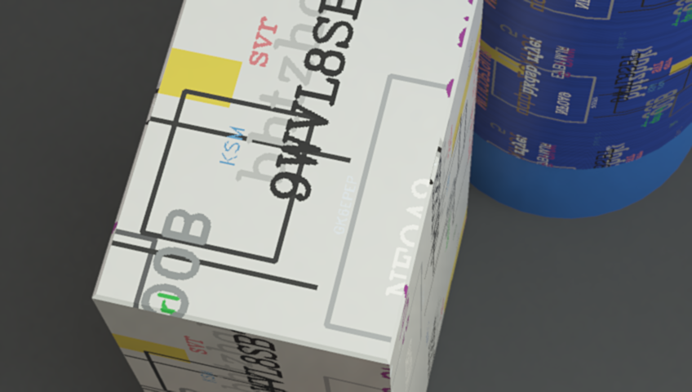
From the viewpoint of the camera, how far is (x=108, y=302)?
1.174 feet

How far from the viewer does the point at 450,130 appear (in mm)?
380

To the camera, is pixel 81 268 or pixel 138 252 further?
pixel 81 268

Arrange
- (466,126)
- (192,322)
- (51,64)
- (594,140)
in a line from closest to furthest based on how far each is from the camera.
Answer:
(192,322) < (466,126) < (594,140) < (51,64)

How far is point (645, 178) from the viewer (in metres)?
0.514

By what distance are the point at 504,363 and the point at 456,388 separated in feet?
0.053

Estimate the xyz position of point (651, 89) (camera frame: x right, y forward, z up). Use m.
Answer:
(0.080, 0.448, 0.028)

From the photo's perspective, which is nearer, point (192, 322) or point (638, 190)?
point (192, 322)

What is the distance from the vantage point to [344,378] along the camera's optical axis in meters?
0.369

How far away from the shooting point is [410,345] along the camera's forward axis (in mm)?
402

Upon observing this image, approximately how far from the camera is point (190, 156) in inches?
14.48

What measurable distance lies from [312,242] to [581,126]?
0.427 feet

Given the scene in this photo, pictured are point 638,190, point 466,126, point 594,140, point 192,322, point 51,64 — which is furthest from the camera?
point 51,64

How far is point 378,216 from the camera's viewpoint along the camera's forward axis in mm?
361

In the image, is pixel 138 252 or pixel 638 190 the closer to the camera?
pixel 138 252

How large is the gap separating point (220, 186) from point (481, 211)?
181 millimetres

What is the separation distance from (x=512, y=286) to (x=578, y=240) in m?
0.025

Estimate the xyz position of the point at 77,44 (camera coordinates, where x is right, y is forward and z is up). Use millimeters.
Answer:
(-87, 559, 49)

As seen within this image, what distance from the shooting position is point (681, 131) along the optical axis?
49.6 centimetres

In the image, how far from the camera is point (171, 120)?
371 millimetres

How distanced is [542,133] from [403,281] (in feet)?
0.428

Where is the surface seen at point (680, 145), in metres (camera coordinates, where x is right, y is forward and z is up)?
(0.099, 0.511, 0.015)

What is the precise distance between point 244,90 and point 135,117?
181 millimetres
